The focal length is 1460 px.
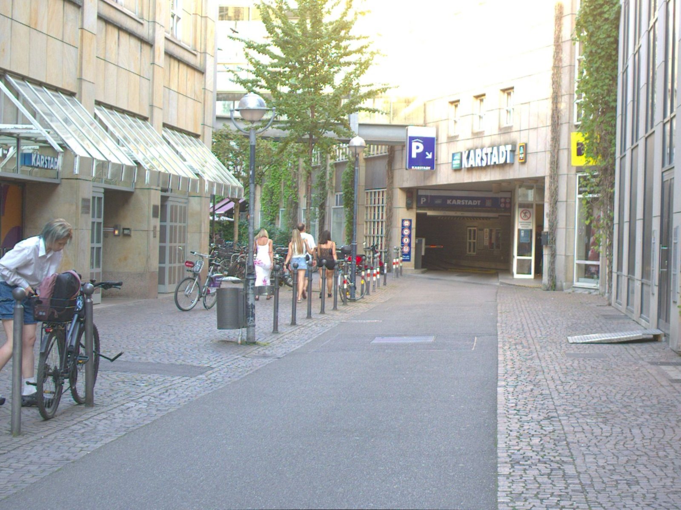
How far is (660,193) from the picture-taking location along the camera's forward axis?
2399 cm

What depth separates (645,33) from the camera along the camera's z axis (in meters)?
27.0

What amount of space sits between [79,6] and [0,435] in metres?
15.9

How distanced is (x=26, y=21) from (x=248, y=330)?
620cm

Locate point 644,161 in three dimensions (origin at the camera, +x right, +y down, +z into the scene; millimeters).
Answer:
(5637, -1728, 27040)

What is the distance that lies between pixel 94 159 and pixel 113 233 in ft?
21.1

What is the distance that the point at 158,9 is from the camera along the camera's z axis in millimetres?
30972

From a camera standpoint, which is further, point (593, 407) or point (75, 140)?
point (75, 140)

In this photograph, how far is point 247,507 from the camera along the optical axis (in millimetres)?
8118

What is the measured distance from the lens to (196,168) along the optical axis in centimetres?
3036

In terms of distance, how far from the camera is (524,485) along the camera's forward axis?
8795 mm

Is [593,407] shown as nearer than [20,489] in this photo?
No

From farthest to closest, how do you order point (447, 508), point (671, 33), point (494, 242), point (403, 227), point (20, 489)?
1. point (494, 242)
2. point (403, 227)
3. point (671, 33)
4. point (20, 489)
5. point (447, 508)

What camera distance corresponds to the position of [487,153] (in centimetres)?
4715

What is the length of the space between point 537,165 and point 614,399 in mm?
30278

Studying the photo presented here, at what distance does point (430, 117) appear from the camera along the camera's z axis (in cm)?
5303

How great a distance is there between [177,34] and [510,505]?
24918 mm

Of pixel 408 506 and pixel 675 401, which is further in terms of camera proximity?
pixel 675 401

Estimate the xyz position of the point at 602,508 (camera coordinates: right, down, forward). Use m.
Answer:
(1.45, 1.40, 8.07)

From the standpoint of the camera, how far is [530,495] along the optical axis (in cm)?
850

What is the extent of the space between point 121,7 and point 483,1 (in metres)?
22.2

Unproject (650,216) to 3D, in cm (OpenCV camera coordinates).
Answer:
(525, -64, 2473)

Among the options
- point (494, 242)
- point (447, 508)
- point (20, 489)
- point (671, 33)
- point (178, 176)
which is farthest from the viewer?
point (494, 242)
